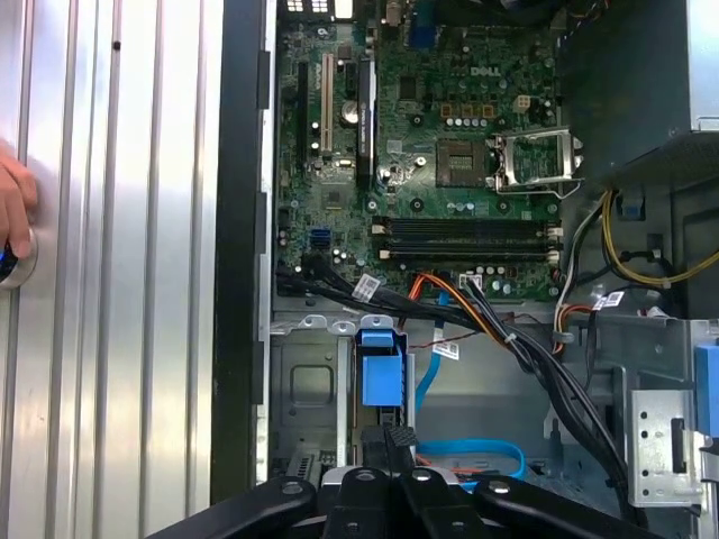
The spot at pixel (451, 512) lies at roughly 3.8 inches from the camera.
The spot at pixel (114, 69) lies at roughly 16.2 inches from the camera.
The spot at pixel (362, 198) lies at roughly 15.3 inches from the camera.
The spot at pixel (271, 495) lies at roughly 4.2 inches from the camera.
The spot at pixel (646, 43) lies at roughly 11.3 inches from the camera.
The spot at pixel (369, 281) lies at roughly 12.2 inches from the camera.
